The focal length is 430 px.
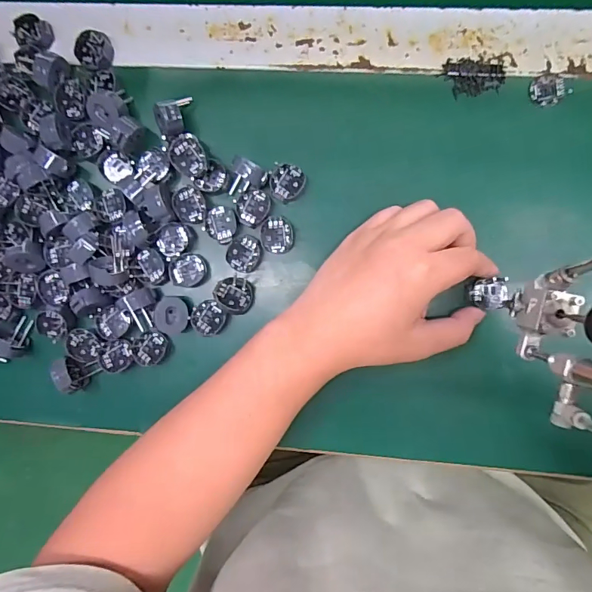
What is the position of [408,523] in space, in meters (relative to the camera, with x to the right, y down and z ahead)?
(0.090, 0.181, 0.344)

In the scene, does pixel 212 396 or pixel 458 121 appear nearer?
pixel 212 396

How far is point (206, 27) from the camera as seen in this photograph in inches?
13.36

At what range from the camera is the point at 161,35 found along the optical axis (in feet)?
1.124

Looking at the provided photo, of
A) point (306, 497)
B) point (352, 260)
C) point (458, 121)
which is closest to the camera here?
point (352, 260)

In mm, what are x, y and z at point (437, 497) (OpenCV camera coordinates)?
(125, 177, 380)

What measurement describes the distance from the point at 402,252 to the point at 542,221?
134 mm

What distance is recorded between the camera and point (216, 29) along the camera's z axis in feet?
1.111

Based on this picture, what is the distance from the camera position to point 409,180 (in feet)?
1.105

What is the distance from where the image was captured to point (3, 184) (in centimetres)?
34.5

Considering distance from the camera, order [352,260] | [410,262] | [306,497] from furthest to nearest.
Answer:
[306,497]
[352,260]
[410,262]

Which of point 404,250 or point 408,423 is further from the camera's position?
point 408,423

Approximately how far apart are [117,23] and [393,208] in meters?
0.264

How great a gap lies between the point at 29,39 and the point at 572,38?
41.3 centimetres

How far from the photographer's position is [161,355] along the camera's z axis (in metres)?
0.344

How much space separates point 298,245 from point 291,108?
0.106 meters

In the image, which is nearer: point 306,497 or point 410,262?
point 410,262

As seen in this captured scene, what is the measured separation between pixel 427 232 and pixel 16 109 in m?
0.331

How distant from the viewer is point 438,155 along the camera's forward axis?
334 mm

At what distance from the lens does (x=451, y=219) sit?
281 millimetres

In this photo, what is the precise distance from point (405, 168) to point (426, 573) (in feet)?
0.956

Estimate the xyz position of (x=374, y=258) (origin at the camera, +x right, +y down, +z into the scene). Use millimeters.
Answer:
(52, -25, 284)

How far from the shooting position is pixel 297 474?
0.418 meters
